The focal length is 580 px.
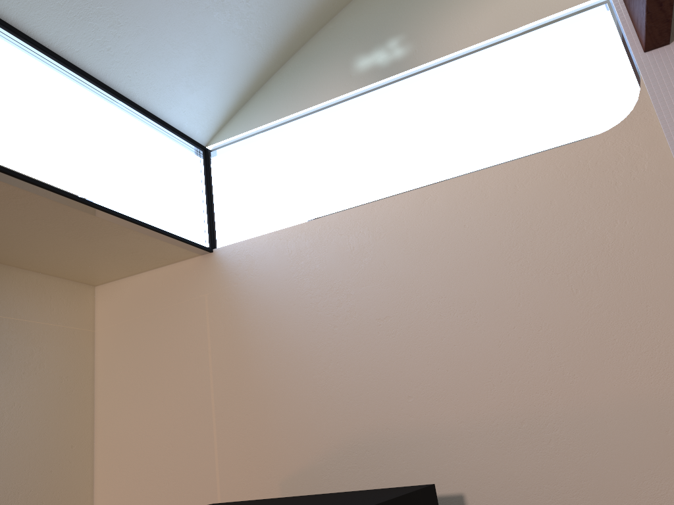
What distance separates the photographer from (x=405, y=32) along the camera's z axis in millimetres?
2786

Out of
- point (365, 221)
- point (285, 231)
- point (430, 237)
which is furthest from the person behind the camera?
point (285, 231)

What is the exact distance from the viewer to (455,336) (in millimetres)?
2267

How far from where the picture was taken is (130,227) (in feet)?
8.21

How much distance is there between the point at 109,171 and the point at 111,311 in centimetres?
93

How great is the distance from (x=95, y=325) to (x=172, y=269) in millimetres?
563

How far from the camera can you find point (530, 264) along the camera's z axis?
2.21 m

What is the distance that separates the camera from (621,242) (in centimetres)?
209

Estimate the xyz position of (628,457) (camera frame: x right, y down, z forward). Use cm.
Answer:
(96, 60, 193)

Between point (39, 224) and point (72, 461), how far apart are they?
1192mm

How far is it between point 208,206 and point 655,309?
208 cm

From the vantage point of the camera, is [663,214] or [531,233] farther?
[531,233]

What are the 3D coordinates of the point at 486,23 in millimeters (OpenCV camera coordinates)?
(669, -1129, 2606)

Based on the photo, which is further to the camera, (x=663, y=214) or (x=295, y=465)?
(x=295, y=465)

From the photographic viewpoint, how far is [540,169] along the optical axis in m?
2.29

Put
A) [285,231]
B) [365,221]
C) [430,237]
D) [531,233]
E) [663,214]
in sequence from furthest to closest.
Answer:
[285,231]
[365,221]
[430,237]
[531,233]
[663,214]

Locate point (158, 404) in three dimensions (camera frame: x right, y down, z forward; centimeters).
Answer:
(-87, 62, 283)

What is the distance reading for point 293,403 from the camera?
2.51 metres

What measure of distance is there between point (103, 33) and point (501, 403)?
217cm

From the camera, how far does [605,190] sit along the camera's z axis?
2161 millimetres

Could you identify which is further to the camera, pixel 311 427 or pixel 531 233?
pixel 311 427

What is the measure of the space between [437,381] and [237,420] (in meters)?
0.94

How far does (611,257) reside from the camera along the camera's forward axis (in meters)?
2.09
